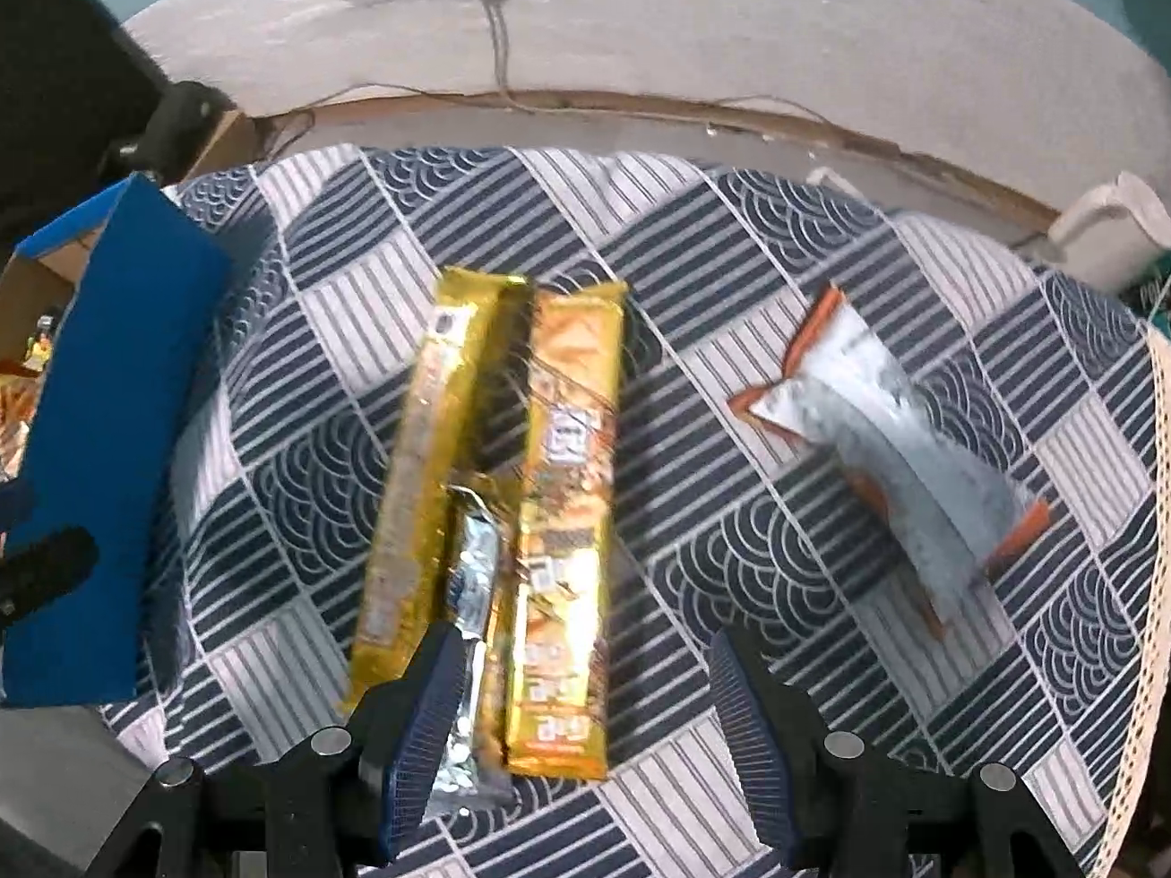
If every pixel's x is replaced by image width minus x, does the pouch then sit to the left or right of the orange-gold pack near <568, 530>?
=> Left.
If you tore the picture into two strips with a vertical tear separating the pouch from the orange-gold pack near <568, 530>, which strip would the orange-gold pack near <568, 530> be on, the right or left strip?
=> Left.
